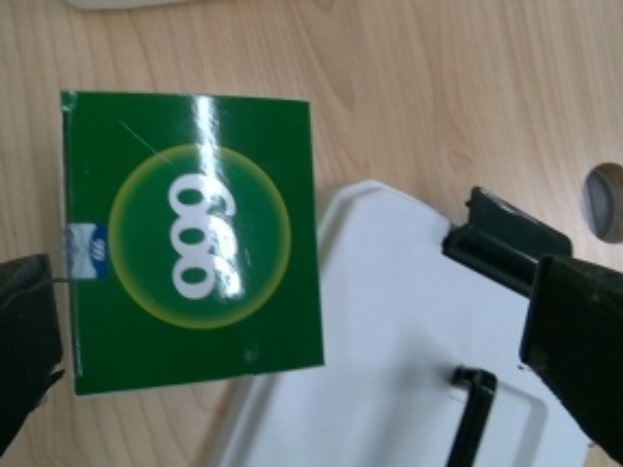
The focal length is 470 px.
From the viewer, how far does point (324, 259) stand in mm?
205

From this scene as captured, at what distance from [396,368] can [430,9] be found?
7.48 inches

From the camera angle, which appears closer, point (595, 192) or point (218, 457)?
point (218, 457)

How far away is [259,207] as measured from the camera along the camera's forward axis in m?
0.143

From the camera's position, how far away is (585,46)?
310 mm

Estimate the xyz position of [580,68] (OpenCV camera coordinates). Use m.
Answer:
(0.160, -0.099, 0.308)

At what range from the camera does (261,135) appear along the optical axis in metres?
0.145

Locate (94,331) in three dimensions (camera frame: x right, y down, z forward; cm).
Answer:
(-6.0, 2.7, 12.3)

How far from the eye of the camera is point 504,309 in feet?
0.786

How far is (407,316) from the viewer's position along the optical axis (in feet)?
0.713

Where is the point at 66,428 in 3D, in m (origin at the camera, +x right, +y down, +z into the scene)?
(-0.102, 0.082, 0.183)

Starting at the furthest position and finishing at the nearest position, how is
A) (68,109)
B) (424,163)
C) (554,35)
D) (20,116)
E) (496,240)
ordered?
1. (554,35)
2. (424,163)
3. (496,240)
4. (20,116)
5. (68,109)

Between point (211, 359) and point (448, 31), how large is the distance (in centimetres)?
22.5

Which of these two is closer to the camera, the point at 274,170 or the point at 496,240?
the point at 274,170

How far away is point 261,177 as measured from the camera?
144 millimetres

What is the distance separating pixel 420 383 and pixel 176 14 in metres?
0.201

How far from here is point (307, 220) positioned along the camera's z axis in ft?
0.491

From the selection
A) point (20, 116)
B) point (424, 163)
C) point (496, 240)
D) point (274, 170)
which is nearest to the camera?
point (274, 170)

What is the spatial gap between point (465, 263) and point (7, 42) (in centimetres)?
22.3

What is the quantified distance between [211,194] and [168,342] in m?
0.045

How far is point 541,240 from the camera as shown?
0.239 metres

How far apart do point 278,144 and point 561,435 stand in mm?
217

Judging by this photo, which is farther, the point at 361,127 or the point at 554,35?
the point at 554,35
